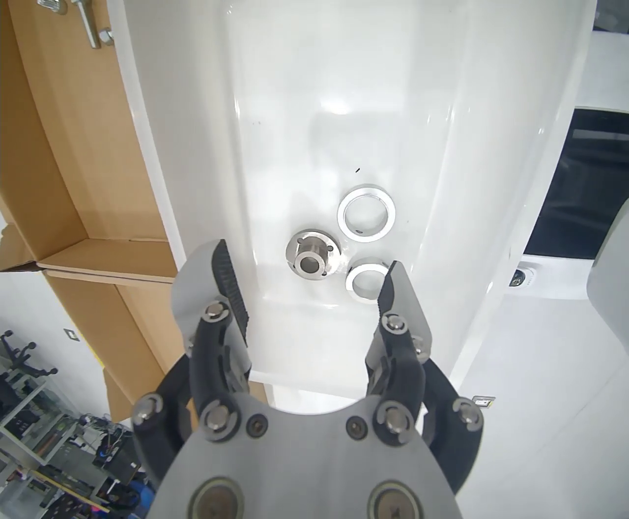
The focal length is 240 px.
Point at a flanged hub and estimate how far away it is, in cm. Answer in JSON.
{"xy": [314, 252], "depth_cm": 21.8}
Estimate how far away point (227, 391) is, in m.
0.066
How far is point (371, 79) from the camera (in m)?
0.165
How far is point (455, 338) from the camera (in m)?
0.266
